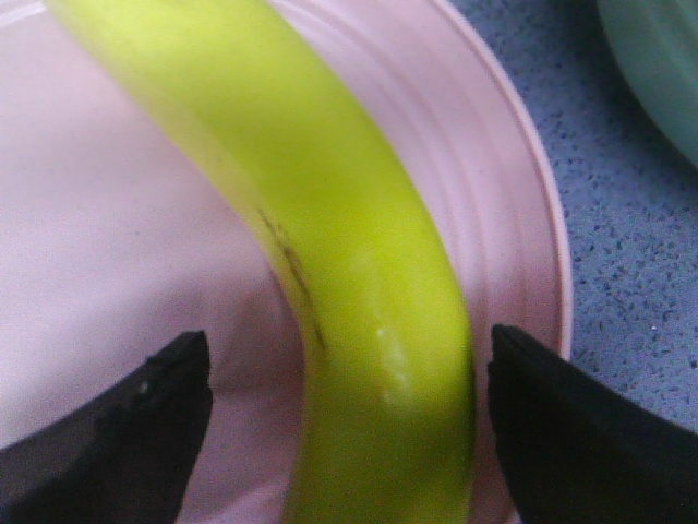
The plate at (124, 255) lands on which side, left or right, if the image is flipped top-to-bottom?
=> left
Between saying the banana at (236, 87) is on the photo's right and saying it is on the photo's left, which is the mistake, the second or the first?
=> the first
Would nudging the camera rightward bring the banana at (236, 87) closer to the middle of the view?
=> no
